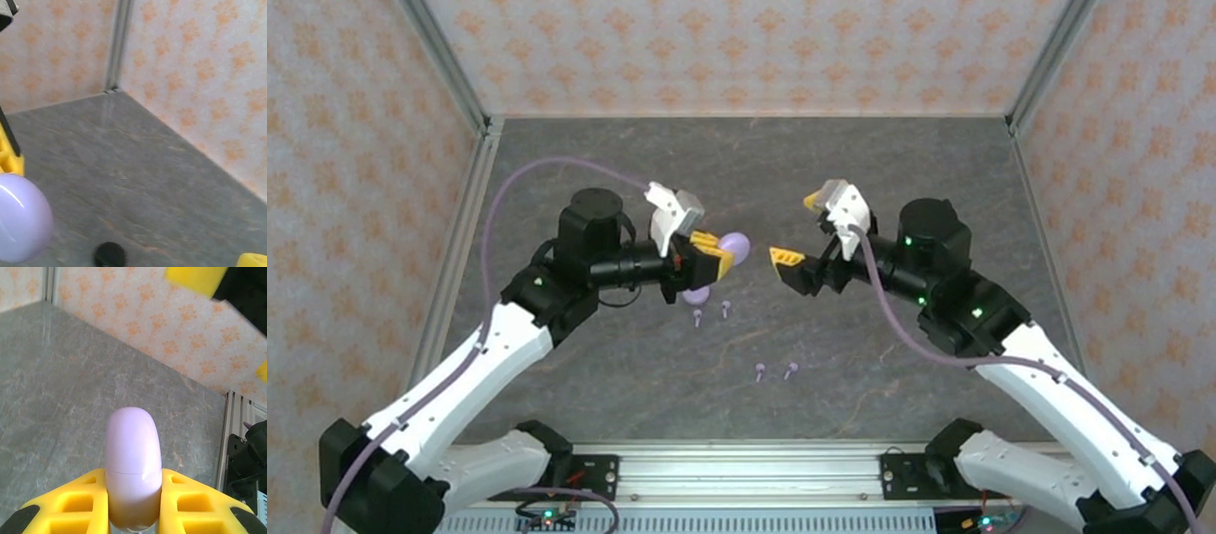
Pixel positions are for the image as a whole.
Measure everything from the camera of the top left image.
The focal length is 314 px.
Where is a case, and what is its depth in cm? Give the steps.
Pixel: (14, 216)
Endpoints: (15, 175), (17, 261)
Size in pixels = √((17 - 15)² + (261 - 175)²) = 86 px
Physical size ≈ 4.5 cm
Distance = focal length × physical size / size in pixels = 314 × 4.5 / 86 = 16.4 cm
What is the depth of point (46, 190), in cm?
56.9
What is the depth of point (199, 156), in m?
0.711
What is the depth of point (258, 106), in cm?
61.2
